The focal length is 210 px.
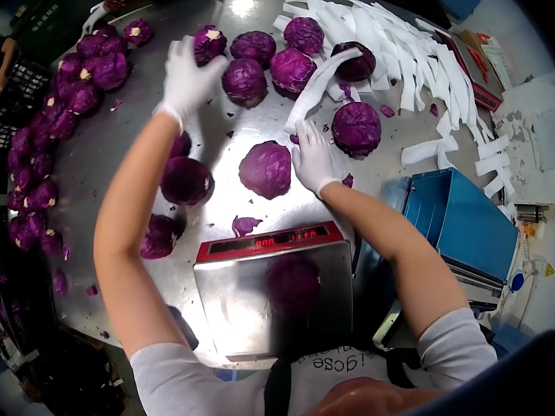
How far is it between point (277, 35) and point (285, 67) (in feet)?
0.71

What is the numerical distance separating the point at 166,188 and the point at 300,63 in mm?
382

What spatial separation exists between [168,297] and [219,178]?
0.34 meters

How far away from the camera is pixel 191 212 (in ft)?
1.53

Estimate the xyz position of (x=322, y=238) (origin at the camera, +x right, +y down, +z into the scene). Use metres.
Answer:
(0.087, 0.059, 0.401)

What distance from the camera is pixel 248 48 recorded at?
0.39 m

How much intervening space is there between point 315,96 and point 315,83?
28mm

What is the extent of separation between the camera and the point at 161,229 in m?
0.39

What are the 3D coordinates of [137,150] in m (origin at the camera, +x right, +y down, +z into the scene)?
(-0.171, -0.072, 0.215)

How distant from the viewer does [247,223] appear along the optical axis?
46.7 centimetres

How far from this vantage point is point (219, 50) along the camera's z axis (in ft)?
1.34

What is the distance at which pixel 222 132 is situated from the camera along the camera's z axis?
0.46 m

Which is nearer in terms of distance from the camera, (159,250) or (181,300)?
(159,250)

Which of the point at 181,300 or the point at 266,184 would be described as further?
the point at 181,300

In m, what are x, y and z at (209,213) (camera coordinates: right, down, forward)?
(-0.156, 0.012, 0.470)

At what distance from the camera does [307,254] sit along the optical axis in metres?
0.37

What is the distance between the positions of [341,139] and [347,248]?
0.23m

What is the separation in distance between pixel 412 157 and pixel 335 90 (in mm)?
263

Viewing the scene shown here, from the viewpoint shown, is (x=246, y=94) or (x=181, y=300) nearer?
(x=246, y=94)

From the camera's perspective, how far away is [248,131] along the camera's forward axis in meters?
0.47

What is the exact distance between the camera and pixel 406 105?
1.538 feet
